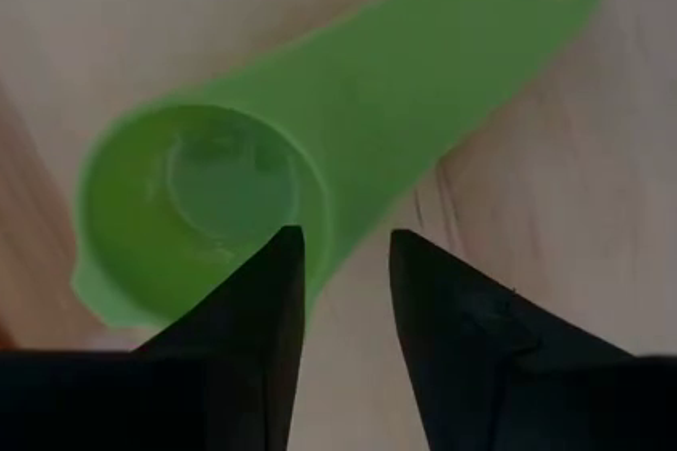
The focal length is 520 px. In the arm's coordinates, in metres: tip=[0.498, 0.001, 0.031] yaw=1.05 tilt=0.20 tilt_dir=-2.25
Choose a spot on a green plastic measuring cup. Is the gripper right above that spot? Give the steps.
Green plastic measuring cup: pixel (300, 140)
Going straight down, the gripper lands at: (359, 253)
Gap right in the picture ~ -0.012 m
Gap up in the picture ~ 0.024 m
Picture right, in the arm's axes = (cos(yaw), sin(yaw)) = (cos(1.05), sin(1.05)) = (0.498, 0.867)
Picture up, in the arm's axes = (-sin(yaw), cos(yaw)) = (-0.867, 0.498)
Move = gap right * picture right + gap up * picture up = -0.012 * (0.498, 0.867) + 0.024 * (-0.867, 0.498) = (-0.027, 0.002) m
New position = tip + move = (0.498, 0.001) + (-0.027, 0.002) = (0.471, 0.003) m
Length of the move = sqrt((-0.027)**2 + 0.002**2) = 0.027 m
Lined up (within 0.02 m)? 0.027 >= 0.02, so no
